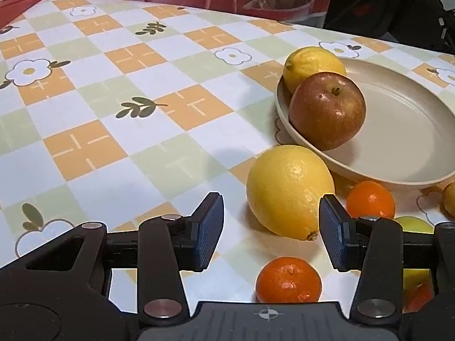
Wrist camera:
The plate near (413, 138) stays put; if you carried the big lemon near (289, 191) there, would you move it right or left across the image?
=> right
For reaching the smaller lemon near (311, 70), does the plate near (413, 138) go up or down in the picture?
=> up
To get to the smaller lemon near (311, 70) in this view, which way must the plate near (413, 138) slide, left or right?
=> left
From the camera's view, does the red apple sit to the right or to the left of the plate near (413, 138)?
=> left
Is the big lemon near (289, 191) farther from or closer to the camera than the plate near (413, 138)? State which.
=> closer
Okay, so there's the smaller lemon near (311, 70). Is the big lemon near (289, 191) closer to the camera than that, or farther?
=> closer
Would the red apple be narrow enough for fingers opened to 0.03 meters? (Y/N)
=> N
